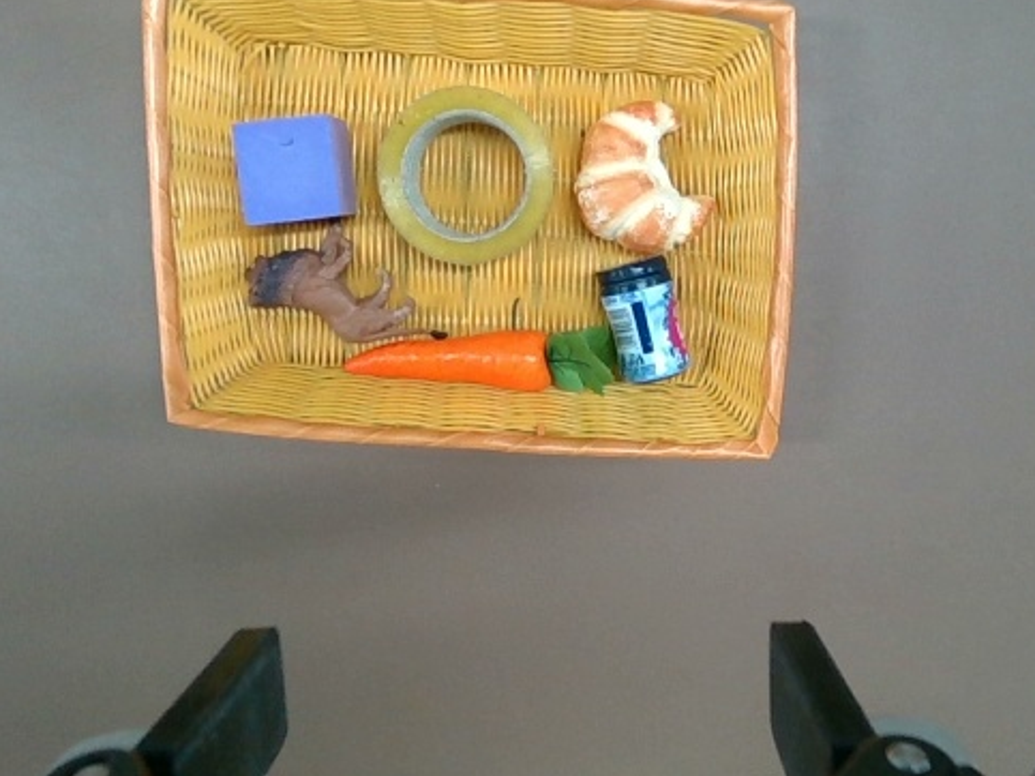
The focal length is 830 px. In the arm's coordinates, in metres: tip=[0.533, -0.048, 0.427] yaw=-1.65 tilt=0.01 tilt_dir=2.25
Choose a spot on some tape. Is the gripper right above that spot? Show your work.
Tape: pixel (461, 106)
Going straight down, the gripper lands at: (565, 354)
Error right in the picture ≈ -0.062 m
Error up in the picture ≈ 0.160 m
Picture right, in the arm's axes = (cos(yaw), sin(yaw)) = (cos(-1.65), sin(-1.65)) = (-0.079, -0.997)
Picture up, in the arm's axes = (-sin(yaw), cos(yaw)) = (0.997, -0.079)
Move = error right * picture right + error up * picture up = -0.062 * (-0.079, -0.997) + 0.160 * (0.997, -0.079) = (0.164, 0.049) m
Goal = tip + move = (0.533, -0.048) + (0.164, 0.049) = (0.697, 0.001) m
Length of the move = sqrt(0.164^2 + 0.049^2) = 0.171 m
Lined up (within 0.02 m)? 0.171 >= 0.02, so no
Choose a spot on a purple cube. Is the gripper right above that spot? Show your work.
Purple cube: pixel (294, 161)
Going straight down, the gripper lands at: (565, 354)
Error right in the picture ≈ -0.162 m
Error up in the picture ≈ 0.126 m
Picture right, in the arm's axes = (cos(yaw), sin(yaw)) = (cos(-1.65), sin(-1.65)) = (-0.079, -0.997)
Picture up, in the arm's axes = (-sin(yaw), cos(yaw)) = (0.997, -0.079)
Move = error right * picture right + error up * picture up = -0.162 * (-0.079, -0.997) + 0.126 * (0.997, -0.079) = (0.138, 0.152) m
Goal = tip + move = (0.533, -0.048) + (0.138, 0.152) = (0.671, 0.104) m
Length of the move = sqrt(0.138^2 + 0.152^2) = 0.205 m
Lined up (within 0.02 m)? 0.205 >= 0.02, so no
